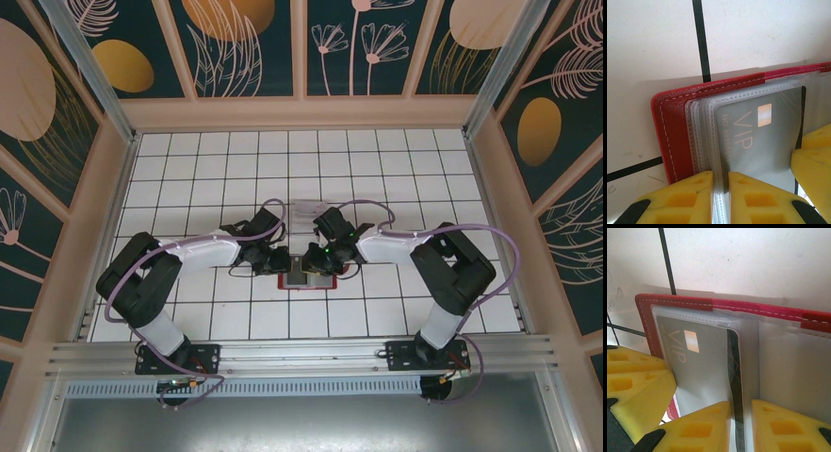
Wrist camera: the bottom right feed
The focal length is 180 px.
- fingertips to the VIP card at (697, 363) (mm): 33
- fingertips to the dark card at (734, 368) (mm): 24
